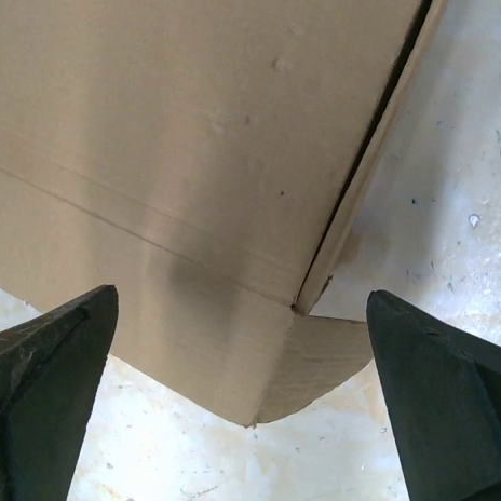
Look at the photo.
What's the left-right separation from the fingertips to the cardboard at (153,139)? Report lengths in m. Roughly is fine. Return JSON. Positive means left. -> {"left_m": 0.03}
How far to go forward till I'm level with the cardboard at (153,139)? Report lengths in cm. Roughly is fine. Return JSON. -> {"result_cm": 5}
